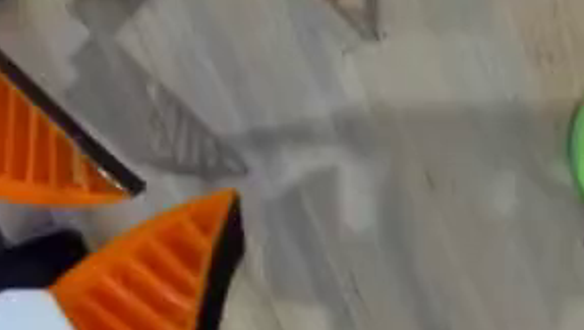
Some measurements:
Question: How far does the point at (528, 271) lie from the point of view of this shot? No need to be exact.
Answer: Roughly 0.41 m

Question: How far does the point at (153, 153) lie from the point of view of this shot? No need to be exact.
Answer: Roughly 0.43 m

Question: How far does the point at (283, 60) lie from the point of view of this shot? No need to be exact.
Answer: Roughly 0.42 m

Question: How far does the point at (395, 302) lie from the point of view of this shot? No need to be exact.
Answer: Roughly 0.42 m

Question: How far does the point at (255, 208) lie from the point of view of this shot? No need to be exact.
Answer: Roughly 0.43 m

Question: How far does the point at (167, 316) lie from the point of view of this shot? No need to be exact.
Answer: Roughly 0.14 m

